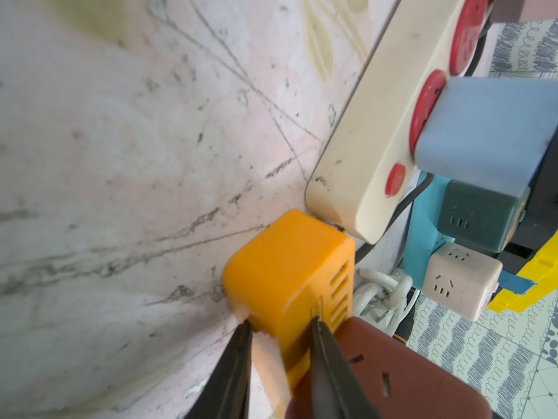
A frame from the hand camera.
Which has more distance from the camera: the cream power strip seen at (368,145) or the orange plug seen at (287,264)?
cream power strip
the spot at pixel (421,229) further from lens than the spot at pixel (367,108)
yes
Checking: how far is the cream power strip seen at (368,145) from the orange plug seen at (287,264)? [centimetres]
6.3
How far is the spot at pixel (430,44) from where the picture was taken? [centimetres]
10.5
